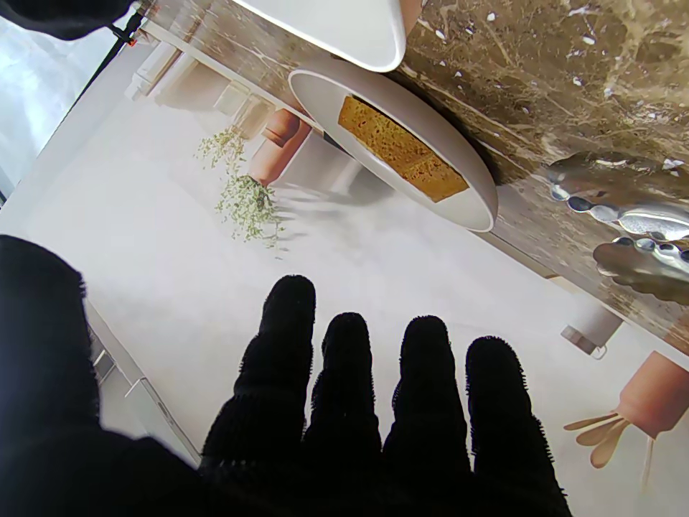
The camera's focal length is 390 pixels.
I want to know how far the surface at (37,105) is from the camera. [millimetres]
2569
Compare the surface at (655,387) with the surface at (283,193): which one is closer to the camera?
surface at (655,387)
checking depth order, the surface at (487,304) or the surface at (28,152) nearer the camera?
surface at (487,304)
Tell me whether the surface at (183,82) is closer to the camera than the surface at (531,330). Return a boolean.
false
Find the real distance, not the image one, between the surface at (655,387) and the surface at (283,193). [millimetres]
668
